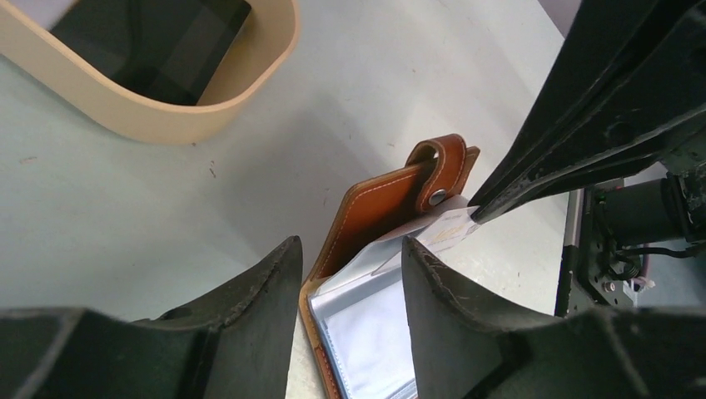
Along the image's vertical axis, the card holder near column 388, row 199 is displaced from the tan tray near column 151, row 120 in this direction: down.
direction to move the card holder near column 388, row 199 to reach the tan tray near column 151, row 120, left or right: left
